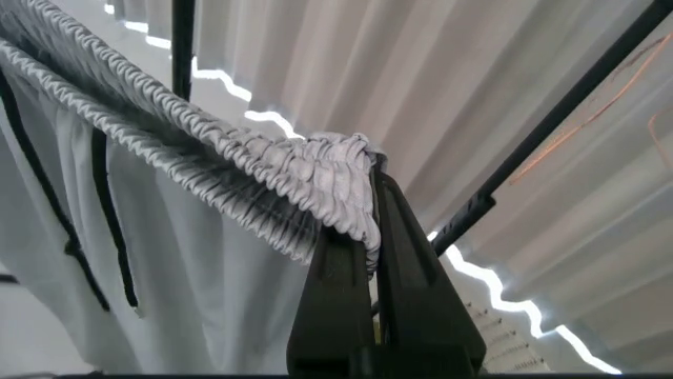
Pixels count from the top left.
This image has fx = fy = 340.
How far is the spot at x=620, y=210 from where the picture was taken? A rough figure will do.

41 inches

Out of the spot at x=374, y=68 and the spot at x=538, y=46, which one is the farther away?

the spot at x=374, y=68

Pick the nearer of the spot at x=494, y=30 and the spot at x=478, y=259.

the spot at x=494, y=30

